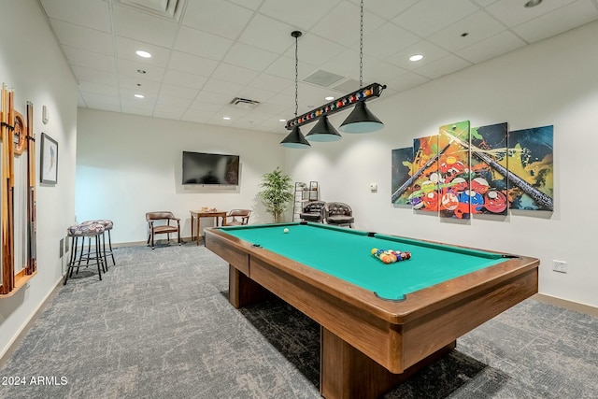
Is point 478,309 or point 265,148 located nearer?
point 478,309

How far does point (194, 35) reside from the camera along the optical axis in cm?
299

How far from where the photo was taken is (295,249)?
2195 millimetres

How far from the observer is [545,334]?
234 centimetres

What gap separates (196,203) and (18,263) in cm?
470

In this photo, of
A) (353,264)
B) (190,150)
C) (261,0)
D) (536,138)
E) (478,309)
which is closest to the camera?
(478,309)

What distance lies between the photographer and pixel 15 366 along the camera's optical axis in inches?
73.3

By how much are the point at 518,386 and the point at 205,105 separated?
19.0 ft

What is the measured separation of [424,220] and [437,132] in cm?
134

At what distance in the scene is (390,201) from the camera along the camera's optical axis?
4699mm

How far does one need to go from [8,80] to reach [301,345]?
2935mm

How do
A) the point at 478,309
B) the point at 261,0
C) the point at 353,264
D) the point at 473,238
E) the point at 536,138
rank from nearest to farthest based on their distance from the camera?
the point at 478,309 → the point at 353,264 → the point at 261,0 → the point at 536,138 → the point at 473,238

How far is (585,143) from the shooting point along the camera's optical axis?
2758mm

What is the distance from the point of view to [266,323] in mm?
2514

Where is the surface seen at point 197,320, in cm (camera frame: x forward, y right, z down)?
(259, -98, 116)

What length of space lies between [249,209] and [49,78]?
16.6ft

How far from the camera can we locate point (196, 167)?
6.66 m

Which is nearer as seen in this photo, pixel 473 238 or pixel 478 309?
pixel 478 309

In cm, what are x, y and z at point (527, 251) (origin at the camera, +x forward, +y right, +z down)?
(314, 267, 61)

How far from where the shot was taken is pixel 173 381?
1.75 metres

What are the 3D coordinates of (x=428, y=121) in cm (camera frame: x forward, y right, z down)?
(415, 200, -121)

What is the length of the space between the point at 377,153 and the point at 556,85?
247 centimetres

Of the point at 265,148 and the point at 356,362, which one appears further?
the point at 265,148
